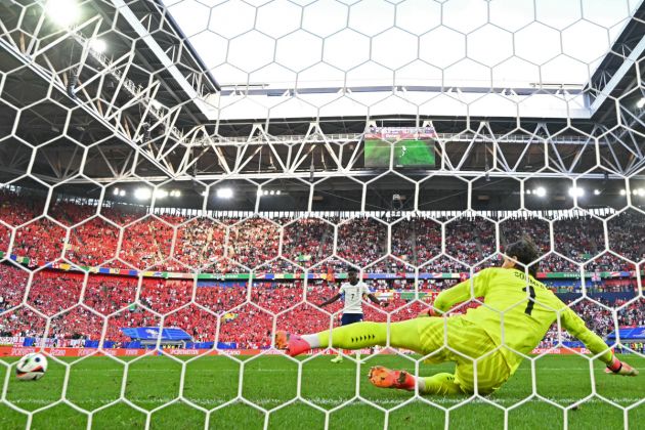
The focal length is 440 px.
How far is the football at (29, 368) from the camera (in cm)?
356.8
